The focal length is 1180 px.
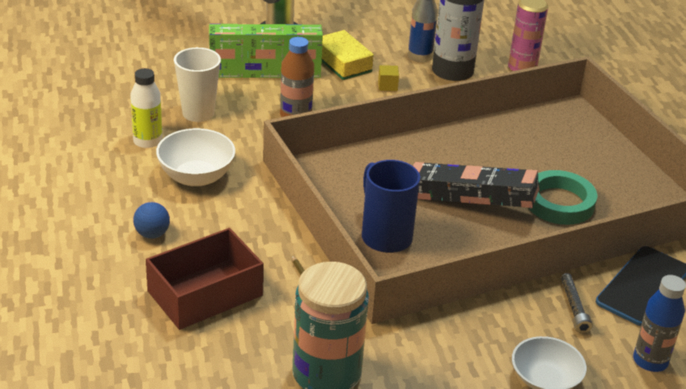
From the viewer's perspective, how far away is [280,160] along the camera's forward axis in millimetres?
1793

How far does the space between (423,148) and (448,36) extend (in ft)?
0.799

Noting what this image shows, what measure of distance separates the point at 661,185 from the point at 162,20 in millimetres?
957

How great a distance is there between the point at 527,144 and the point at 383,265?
1.327 ft

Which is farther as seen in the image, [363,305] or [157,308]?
[157,308]

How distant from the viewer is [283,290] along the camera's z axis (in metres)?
1.631

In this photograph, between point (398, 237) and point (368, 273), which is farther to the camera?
point (398, 237)

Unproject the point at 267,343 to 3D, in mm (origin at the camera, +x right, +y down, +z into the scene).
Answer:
(-99, 194, 1548)

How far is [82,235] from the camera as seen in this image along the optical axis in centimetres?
170.1

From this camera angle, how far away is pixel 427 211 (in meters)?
1.785

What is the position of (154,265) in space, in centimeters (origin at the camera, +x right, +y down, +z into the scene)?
(-25.4, 9.5, 159.1)

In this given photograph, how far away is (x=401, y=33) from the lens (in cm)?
222.2

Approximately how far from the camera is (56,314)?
1.568 m

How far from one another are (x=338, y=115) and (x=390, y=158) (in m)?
0.108

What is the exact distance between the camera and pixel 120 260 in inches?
65.43

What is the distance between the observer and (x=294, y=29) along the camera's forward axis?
2035 mm

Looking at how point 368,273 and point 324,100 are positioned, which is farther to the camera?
point 324,100

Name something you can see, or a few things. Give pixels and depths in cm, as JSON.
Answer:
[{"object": "bowl", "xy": [548, 363], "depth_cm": 154.1}, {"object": "bin", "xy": [201, 271], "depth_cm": 164.9}]
